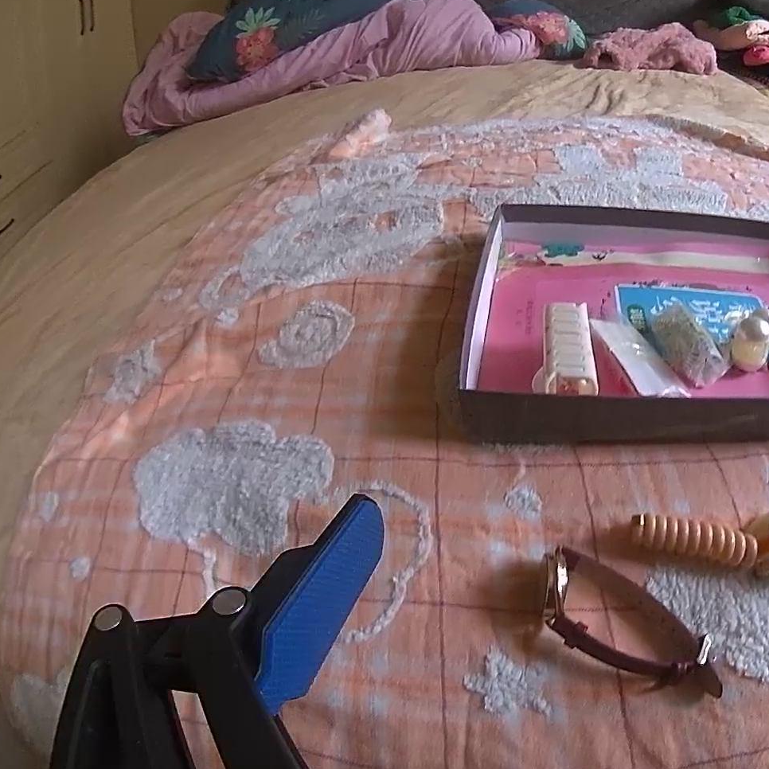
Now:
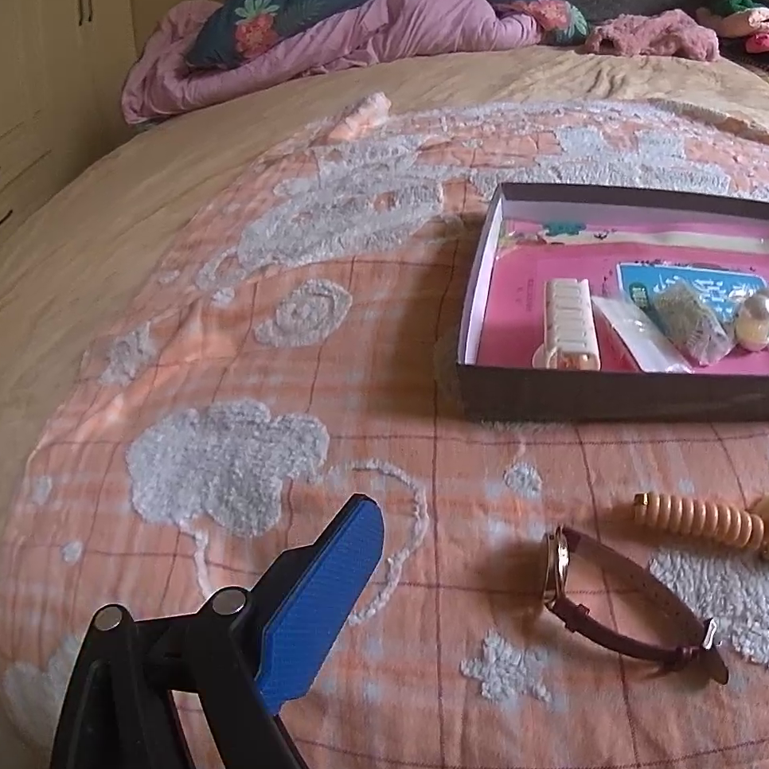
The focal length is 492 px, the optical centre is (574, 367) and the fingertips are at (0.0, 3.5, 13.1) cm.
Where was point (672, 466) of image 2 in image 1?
[668, 488]
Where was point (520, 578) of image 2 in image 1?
[521, 596]
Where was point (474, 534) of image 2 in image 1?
[476, 554]
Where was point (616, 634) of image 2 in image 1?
[614, 650]
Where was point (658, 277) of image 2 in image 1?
[656, 298]
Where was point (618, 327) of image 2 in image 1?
[616, 350]
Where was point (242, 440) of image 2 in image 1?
[248, 461]
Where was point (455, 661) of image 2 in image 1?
[458, 676]
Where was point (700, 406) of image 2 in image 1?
[696, 428]
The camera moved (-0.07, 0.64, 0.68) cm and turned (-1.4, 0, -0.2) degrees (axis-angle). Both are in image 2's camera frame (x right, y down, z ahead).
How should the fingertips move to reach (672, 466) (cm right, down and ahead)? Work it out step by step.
In image 1: (668, 488)
Lens distortion: small
With the camera's turn undone = (668, 488) rotated by (1.4, 0, 0.2) degrees = (667, 476)
Disparity in y = 476 − 466 = 10 px
Pixels from centre = 476 − 367 = 109 px
Depth = (focal length × move down − pixels from centre × move ahead) / disparity = (492 × 0.64 − 109 × 0.68) / 10 = (314.88 − 74.12) / 10 = 240.76 / 10 = 24.1 cm
Right of the camera ≈ 4.9 cm
Down from the camera ≈ 5.0 cm
From the fingertips = (right, down, depth) − fingertips = (4.9, 5.0, 24.1) − (0.0, 3.5, 13.1) = (4.9, 1.5, 11.0) cm
Between the fingers? no
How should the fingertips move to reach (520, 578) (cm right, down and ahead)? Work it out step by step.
In image 1: (521, 596)
Lens distortion: too large to triangulate
Estimated depth ≈ 20.0 cm
Right of the camera ≈ -2.4 cm
Down from the camera ≈ 9.2 cm
From the fingertips = (right, down, depth) − fingertips = (-2.4, 9.2, 20.0) − (0.0, 3.5, 13.1) = (-2.4, 5.7, 6.9) cm
Between the fingers? no
